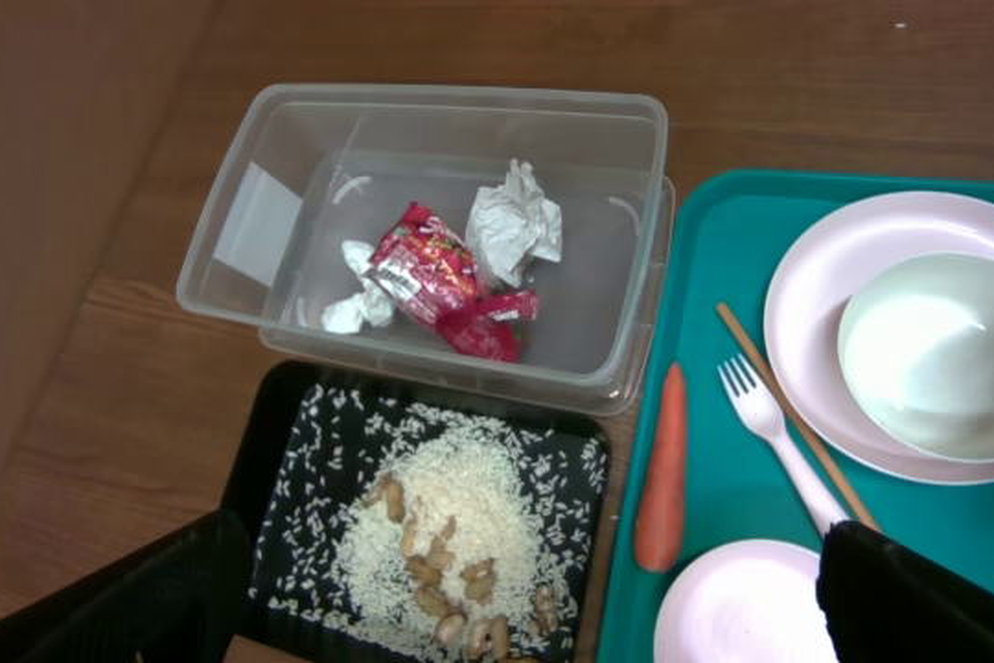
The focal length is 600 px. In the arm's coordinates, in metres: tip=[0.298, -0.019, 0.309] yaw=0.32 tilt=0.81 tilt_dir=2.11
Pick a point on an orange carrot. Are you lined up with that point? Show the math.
Orange carrot: at (659, 523)
Going straight down, the gripper lands at: (642, 541)
Offset right in the picture ≈ 0.011 m
Offset up in the picture ≈ 0.010 m
Picture right, in the arm's axes = (cos(yaw), sin(yaw)) = (cos(0.32), sin(0.32)) = (0.949, 0.315)
Picture up, in the arm's axes = (-sin(yaw), cos(yaw)) = (-0.315, 0.949)
Move = offset right * picture right + offset up * picture up = 0.011 * (0.949, 0.315) + 0.010 * (-0.315, 0.949) = (0.007, 0.013) m
Target = tip + move = (0.298, -0.019) + (0.007, 0.013) = (0.305, -0.006) m
Length of the move = sqrt(0.007^2 + 0.013^2) = 0.015 m
Lined up (within 0.02 m)? 0.015 < 0.02, so yes
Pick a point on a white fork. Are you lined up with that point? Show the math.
White fork: at (750, 396)
Going straight down, the gripper lands at: (642, 541)
Offset right in the picture ≈ 0.073 m
Offset up in the picture ≈ 0.089 m
Picture right, in the arm's axes = (cos(yaw), sin(yaw)) = (cos(0.32), sin(0.32)) = (0.949, 0.315)
Picture up, in the arm's axes = (-sin(yaw), cos(yaw)) = (-0.315, 0.949)
Move = offset right * picture right + offset up * picture up = 0.073 * (0.949, 0.315) + 0.089 * (-0.315, 0.949) = (0.041, 0.107) m
Target = tip + move = (0.298, -0.019) + (0.041, 0.107) = (0.339, 0.088) m
Length of the move = sqrt(0.041^2 + 0.107^2) = 0.115 m
Lined up (within 0.02 m)? 0.115 >= 0.02, so no
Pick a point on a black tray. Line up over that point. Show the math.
Black tray: at (271, 627)
Going straight down, the gripper lands at: (642, 541)
Offset right in the picture ≈ -0.267 m
Offset up in the picture ≈ -0.060 m
Picture right, in the arm's axes = (cos(yaw), sin(yaw)) = (cos(0.32), sin(0.32)) = (0.949, 0.315)
Picture up, in the arm's axes = (-sin(yaw), cos(yaw)) = (-0.315, 0.949)
Move = offset right * picture right + offset up * picture up = -0.267 * (0.949, 0.315) + (-0.060) * (-0.315, 0.949) = (-0.234, -0.141) m
Target = tip + move = (0.298, -0.019) + (-0.234, -0.141) = (0.064, -0.160) m
Length of the move = sqrt((-0.234)^2 + (-0.141)^2) = 0.273 m
Lined up before moving (within 0.02 m)? 0.273 >= 0.02, so no
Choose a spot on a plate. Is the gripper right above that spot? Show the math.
Plate: at (897, 227)
Going straight down, the gripper lands at: (642, 541)
Offset right in the picture ≈ 0.178 m
Offset up in the picture ≈ 0.197 m
Picture right, in the arm's axes = (cos(yaw), sin(yaw)) = (cos(0.32), sin(0.32)) = (0.949, 0.315)
Picture up, in the arm's axes = (-sin(yaw), cos(yaw)) = (-0.315, 0.949)
Move = offset right * picture right + offset up * picture up = 0.178 * (0.949, 0.315) + 0.197 * (-0.315, 0.949) = (0.107, 0.243) m
Target = tip + move = (0.298, -0.019) + (0.107, 0.243) = (0.405, 0.224) m
Length of the move = sqrt(0.107^2 + 0.243^2) = 0.266 m
Lined up (within 0.02 m)? 0.266 >= 0.02, so no
